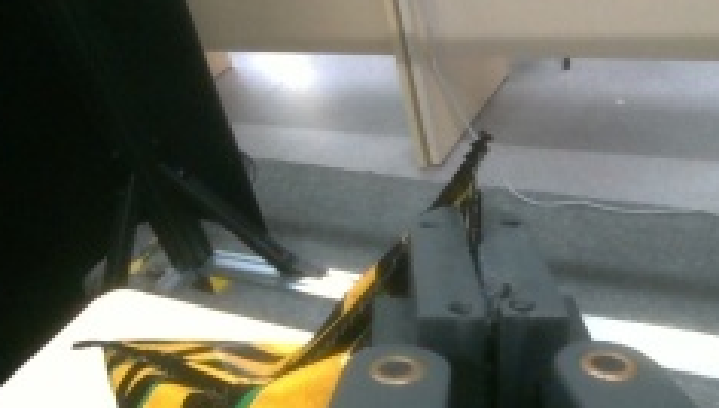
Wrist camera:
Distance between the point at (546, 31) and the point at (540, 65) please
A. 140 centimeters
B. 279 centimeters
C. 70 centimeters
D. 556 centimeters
C. 70 centimeters
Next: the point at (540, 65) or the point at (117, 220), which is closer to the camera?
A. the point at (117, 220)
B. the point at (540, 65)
A. the point at (117, 220)
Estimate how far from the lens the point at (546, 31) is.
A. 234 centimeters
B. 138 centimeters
B. 138 centimeters
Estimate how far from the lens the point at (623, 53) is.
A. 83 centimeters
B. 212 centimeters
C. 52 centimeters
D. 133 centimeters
D. 133 centimeters
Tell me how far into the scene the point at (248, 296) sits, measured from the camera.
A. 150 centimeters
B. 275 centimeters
A. 150 centimeters
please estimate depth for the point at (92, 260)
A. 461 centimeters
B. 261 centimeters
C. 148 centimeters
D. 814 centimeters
C. 148 centimeters
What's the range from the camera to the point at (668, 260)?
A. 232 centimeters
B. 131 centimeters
B. 131 centimeters
